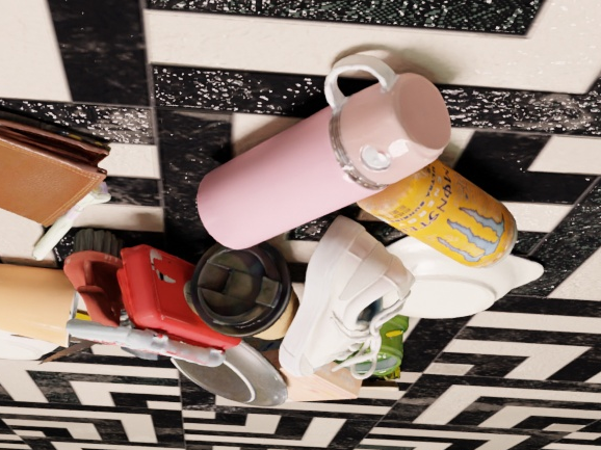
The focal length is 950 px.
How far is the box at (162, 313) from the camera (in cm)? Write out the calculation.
Edge pixels: (64, 265), (239, 343)
Physical span across the view ≈ 17.9 cm
Span in pixels = √((239 - 64)² + (343 - 265)²) = 192 px
Distance from the camera = focal length · physical span / span in pixels = 950 · 17.9 / 192 = 88.6 cm
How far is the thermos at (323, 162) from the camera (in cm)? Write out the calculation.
Edge pixels: (197, 211), (437, 87)
Physical span across the view ≈ 18.3 cm
Span in pixels = √((437 - 197)² + (211 - 87)²) = 270 px
Distance from the camera = focal length · physical span / span in pixels = 950 · 18.3 / 270 = 64.4 cm
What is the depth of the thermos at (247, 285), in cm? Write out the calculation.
Edge pixels: (184, 292), (293, 292)
Physical span across the view ≈ 10.2 cm
Span in pixels = 293 - 184 = 109 px
Distance from the camera = focal length · physical span / span in pixels = 950 · 10.2 / 109 = 88.9 cm
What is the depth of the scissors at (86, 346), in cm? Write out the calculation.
Edge pixels: (32, 360), (159, 356)
Physical span across the view ≈ 13.4 cm
Span in pixels = √((159 - 32)² + (360 - 356)²) = 127 px
Distance from the camera = focal length · physical span / span in pixels = 950 · 13.4 / 127 = 100.2 cm
